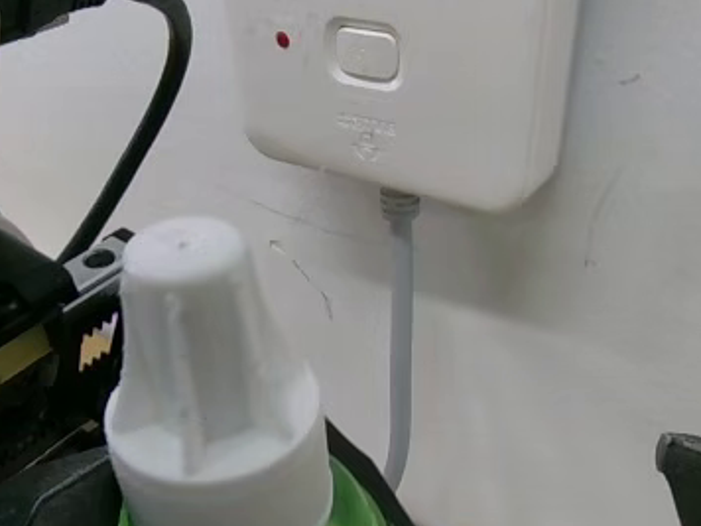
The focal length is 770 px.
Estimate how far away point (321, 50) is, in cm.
20.2
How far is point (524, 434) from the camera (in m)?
0.312
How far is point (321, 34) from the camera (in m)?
0.200
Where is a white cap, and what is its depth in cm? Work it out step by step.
Pixel: (217, 440)
Endpoints: (105, 418), (316, 380)
Size in pixels = sqrt((316 - 105)^2 + (418 - 380)^2) = 214 px
Real size ≈ 2.5 cm
Distance from the camera = focal length * real size / size in pixels = 770 * 2.5 / 214 = 9.0 cm
